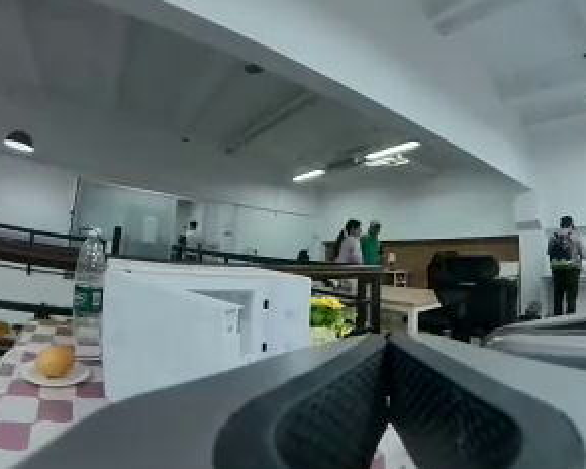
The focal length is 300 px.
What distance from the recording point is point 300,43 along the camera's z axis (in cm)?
165.0

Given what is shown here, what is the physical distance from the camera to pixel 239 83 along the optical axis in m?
4.286

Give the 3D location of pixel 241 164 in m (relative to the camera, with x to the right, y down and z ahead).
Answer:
(-1.119, -1.446, 6.501)

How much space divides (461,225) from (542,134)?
2097 mm

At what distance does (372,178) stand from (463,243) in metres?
2.238

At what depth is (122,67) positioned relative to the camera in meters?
4.086

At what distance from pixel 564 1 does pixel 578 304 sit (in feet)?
13.269

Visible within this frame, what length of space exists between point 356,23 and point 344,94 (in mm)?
605

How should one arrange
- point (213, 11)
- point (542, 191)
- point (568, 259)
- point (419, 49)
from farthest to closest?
point (542, 191), point (568, 259), point (419, 49), point (213, 11)

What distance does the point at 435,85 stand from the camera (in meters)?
2.412

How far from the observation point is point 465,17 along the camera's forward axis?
219.9cm

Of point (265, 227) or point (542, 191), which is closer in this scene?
point (542, 191)

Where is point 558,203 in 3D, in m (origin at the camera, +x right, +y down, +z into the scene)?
(3.951, -0.342, 3.475)

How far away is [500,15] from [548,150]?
2576 mm

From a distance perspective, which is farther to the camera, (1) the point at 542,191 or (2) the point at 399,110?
(1) the point at 542,191

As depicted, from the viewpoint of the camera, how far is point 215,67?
3.943m

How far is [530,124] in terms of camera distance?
367.7 centimetres

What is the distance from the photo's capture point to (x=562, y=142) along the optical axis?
3335mm

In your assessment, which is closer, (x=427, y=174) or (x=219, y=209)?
(x=427, y=174)

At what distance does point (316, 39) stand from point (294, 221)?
487.0cm

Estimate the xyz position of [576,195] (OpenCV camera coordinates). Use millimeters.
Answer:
(4125, -440, 3237)

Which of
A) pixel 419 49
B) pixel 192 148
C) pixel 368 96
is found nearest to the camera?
pixel 368 96

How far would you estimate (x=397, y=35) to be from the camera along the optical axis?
2.139m
